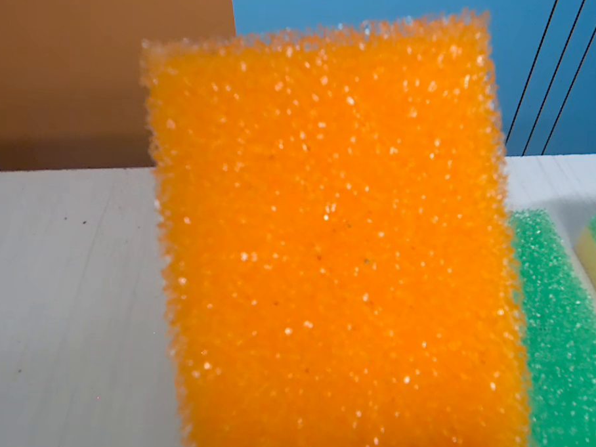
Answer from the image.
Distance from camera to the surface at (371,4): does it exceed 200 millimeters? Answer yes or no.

Yes

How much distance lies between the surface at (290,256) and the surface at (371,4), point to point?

The distance is about 361 millimeters.

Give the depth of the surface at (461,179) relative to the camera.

It's about 83 millimeters away.

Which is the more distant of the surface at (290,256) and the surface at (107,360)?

The surface at (107,360) sits farther back.

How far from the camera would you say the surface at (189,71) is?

Around 88 millimeters.

